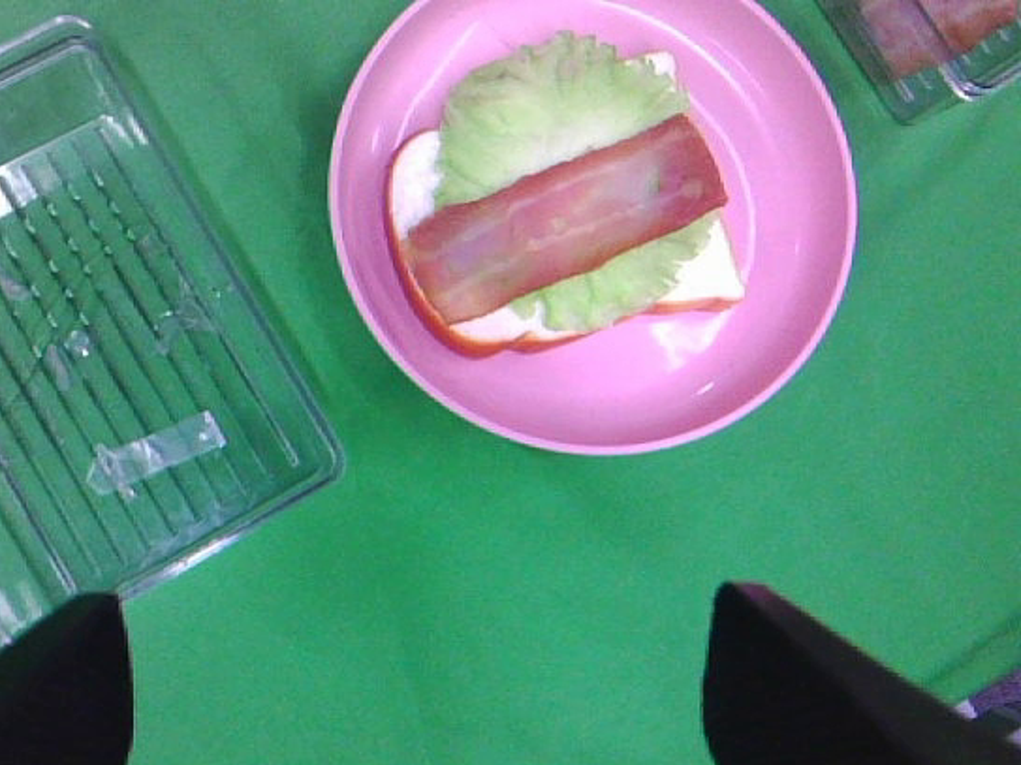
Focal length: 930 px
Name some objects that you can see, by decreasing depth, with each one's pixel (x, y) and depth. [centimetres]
pink plate: [775, 132]; 39.3 cm
clear plastic tray: [920, 64]; 38.7 cm
white bread slice: [709, 281]; 37.4 cm
green lettuce leaf: [566, 96]; 37.1 cm
bacon slice: [568, 218]; 36.4 cm

